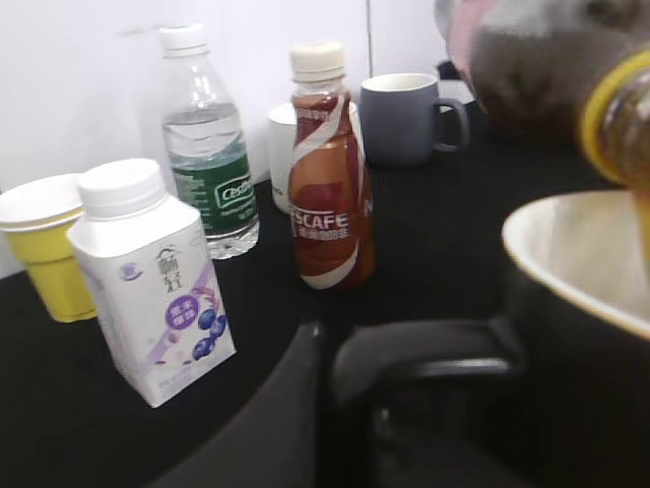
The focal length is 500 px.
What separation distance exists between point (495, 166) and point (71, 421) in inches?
16.72

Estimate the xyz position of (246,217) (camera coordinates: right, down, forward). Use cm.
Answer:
(-6.2, -0.8, 39.4)

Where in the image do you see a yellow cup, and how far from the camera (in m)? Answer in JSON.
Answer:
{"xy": [41, 245], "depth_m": 0.307}

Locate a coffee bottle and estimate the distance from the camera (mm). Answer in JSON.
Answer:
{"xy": [327, 173], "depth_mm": 306}

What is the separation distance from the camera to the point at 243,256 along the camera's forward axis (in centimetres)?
39.6

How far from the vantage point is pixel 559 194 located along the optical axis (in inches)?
17.21

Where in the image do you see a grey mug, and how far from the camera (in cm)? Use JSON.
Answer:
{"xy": [401, 116], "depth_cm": 50.6}

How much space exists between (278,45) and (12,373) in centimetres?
37.0

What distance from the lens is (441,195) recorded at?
0.459m

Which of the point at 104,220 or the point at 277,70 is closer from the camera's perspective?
the point at 104,220

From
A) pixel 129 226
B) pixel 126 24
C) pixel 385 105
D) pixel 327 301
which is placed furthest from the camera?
pixel 385 105

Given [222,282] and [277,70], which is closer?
[222,282]

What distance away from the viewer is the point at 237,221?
388mm

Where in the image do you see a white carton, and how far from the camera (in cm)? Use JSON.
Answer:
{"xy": [153, 276], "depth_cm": 24.1}

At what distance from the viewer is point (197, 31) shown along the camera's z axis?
0.342 m

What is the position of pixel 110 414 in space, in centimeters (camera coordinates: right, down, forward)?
(-11.1, 9.7, 26.1)

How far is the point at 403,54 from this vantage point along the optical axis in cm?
63.8

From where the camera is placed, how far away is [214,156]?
361mm

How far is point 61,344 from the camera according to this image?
12.47 inches

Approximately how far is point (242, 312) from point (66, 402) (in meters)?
0.109

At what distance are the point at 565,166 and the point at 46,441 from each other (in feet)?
1.544

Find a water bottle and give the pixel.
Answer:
(208,153)
